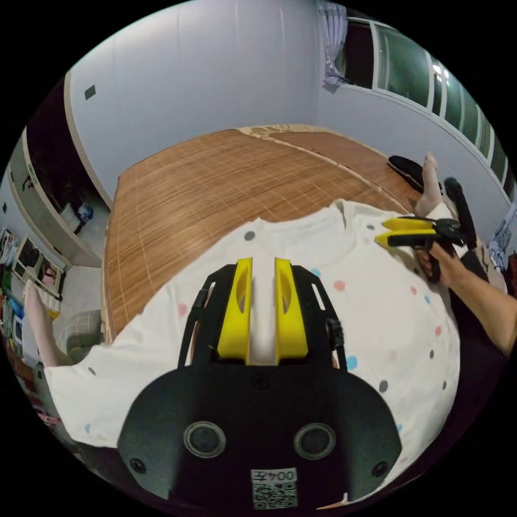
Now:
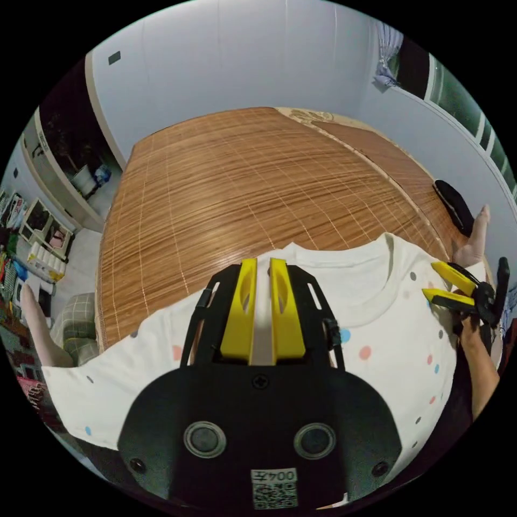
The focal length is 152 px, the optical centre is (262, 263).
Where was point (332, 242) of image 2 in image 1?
[288, 212]
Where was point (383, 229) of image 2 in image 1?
[332, 199]
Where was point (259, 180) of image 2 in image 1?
[229, 185]
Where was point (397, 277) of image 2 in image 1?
[353, 229]
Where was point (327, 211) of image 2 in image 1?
[282, 194]
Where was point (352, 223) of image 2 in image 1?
[304, 199]
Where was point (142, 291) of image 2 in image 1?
[148, 273]
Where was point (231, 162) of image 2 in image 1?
[205, 177]
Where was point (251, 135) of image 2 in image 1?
[219, 154]
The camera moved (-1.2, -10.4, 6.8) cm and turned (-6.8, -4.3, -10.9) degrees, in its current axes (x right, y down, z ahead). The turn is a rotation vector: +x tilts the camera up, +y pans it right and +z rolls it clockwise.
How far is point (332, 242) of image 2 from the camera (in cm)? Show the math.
In image 1: (288, 212)
Lens distortion: small
Corrected for the turn = (288, 212) rotated by (6.8, 4.3, 10.9) degrees = (313, 197)
Shift in y = 197 - 242 = -45 px
Pixels from centre = 197 - 263 = -66 px
Depth = (focal length * move down - pixels from centre * move ahead) / shift = (152 * (-10.4) - (-66) * 6.8) / (-45) = (-1580.8 - (-448.8)) / (-45) = -1132 / (-45) = 25.2 cm
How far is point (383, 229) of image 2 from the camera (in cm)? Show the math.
In image 1: (332, 199)
Lens distortion: too large to triangulate
Depth ~ 27.5 cm
